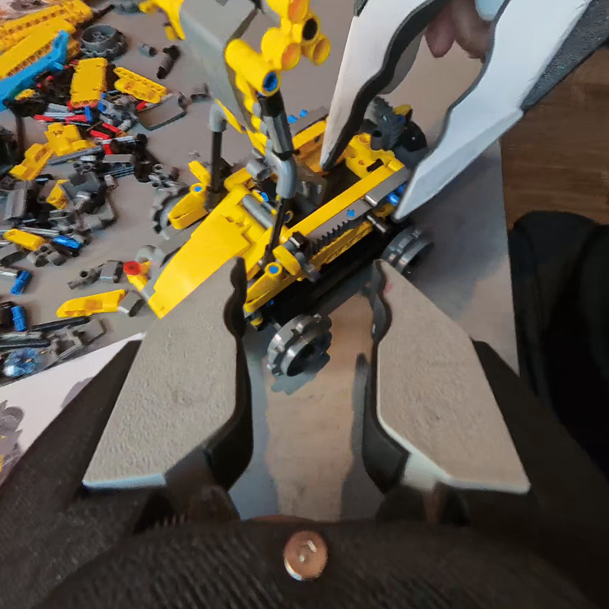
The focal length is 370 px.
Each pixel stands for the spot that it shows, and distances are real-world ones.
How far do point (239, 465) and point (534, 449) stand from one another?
0.185 ft

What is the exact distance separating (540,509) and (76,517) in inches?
2.87

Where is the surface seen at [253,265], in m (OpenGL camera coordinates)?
(-0.024, 0.018, -0.172)

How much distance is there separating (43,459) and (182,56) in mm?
373

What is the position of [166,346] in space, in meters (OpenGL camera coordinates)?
(-0.034, -0.010, -0.091)

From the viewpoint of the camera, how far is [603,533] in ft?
0.183

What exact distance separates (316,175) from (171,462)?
0.483 feet

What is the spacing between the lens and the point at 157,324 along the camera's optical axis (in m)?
0.098

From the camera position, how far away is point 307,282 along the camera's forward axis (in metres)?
0.198

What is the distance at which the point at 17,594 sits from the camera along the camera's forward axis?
0.166ft

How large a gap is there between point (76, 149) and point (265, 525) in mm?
314

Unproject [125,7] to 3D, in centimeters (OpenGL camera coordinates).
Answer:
(-17.7, 29.2, -35.9)

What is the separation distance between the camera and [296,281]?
0.194 meters

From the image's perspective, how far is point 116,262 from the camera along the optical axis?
0.229m

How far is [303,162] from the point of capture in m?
0.199

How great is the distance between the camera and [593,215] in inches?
41.70

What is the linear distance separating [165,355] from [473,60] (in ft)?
1.198

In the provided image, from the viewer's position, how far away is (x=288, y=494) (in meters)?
0.178
